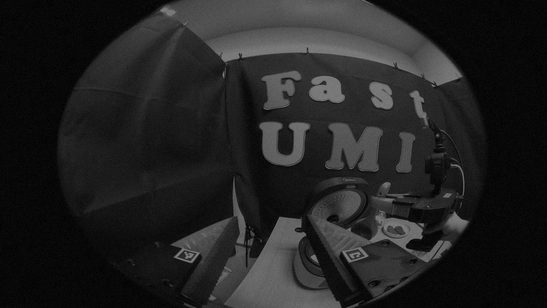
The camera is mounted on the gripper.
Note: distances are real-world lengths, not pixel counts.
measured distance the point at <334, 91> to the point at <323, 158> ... 0.508 metres
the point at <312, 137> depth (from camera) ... 0.851 metres
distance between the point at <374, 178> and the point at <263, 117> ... 0.875 metres
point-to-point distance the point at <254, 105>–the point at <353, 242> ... 1.008 metres
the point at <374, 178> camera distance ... 0.751 metres
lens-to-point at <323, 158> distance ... 0.840 metres
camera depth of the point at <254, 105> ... 0.953 metres
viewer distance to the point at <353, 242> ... 0.079 metres
